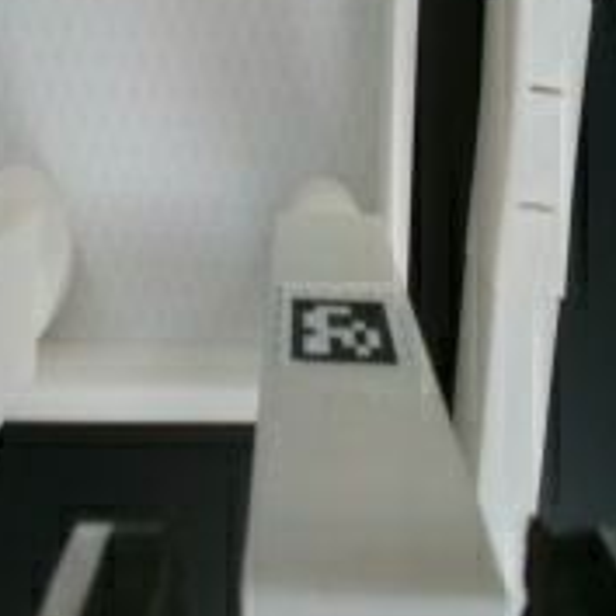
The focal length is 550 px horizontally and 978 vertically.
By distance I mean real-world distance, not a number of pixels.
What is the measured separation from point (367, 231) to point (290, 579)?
9.5 cm

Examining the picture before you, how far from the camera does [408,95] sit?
0.162m

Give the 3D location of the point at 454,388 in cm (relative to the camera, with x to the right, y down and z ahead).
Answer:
(5.5, 1.7, 20.8)

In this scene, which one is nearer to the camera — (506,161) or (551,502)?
(506,161)

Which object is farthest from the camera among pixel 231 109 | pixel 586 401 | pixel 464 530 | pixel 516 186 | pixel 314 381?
pixel 586 401

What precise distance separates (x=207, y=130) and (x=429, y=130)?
78 mm

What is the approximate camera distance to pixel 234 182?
0.192 metres

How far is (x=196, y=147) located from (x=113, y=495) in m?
0.083

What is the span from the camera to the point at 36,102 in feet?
0.610

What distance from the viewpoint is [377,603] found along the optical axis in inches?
2.59

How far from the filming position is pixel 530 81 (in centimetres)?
16.3

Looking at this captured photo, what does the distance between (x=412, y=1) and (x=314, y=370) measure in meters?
0.086

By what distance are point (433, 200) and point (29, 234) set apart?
5.14 inches

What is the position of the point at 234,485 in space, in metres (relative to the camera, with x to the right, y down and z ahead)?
(-0.028, 0.039, 0.214)

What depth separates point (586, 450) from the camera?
0.214m

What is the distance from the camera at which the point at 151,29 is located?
18.4cm

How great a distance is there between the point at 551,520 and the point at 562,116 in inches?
3.85

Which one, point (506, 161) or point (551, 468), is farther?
point (551, 468)

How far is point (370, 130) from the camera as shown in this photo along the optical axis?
190 millimetres

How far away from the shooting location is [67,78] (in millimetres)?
185

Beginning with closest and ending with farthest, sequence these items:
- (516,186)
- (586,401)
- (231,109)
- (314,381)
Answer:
(314,381) < (516,186) < (231,109) < (586,401)

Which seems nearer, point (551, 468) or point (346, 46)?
point (346, 46)

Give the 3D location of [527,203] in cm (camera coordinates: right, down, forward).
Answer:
(6.7, -1.8, 16.8)
